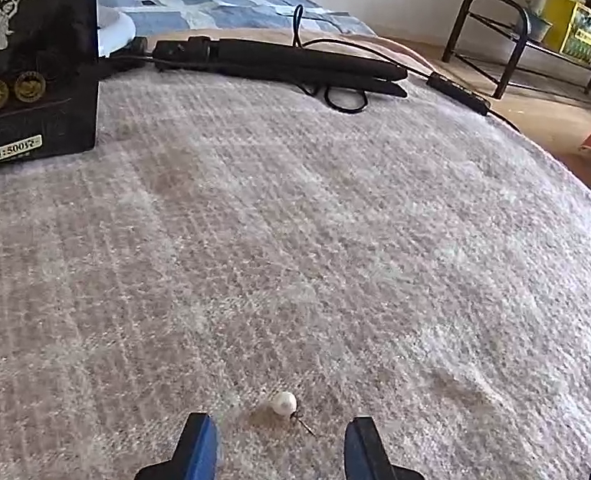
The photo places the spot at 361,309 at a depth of 199 mm.
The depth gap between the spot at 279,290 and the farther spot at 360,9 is 1563 mm.
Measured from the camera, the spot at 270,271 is 205 mm away.
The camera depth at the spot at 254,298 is 191 mm.
